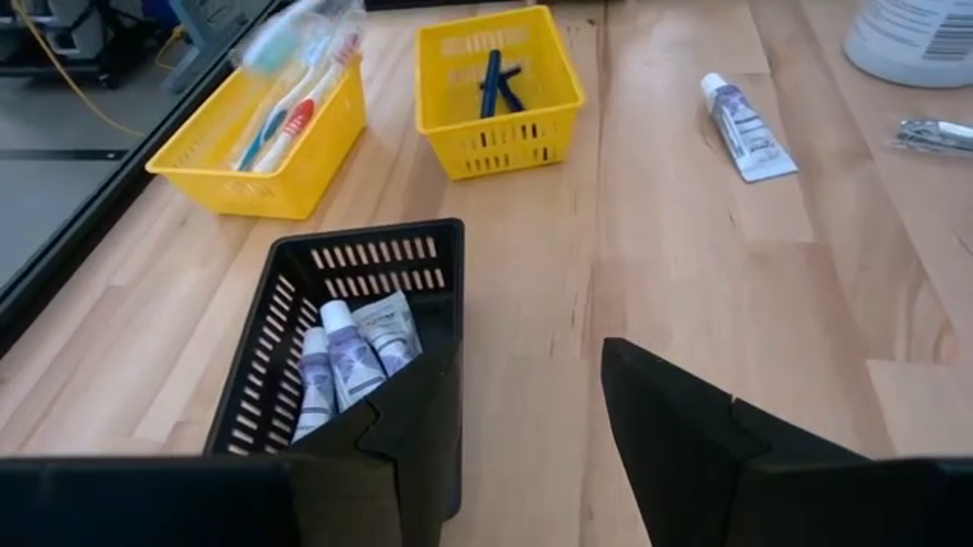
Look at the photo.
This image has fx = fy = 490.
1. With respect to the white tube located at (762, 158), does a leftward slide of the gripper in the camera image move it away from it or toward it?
away from it
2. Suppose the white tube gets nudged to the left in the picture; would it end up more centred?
yes
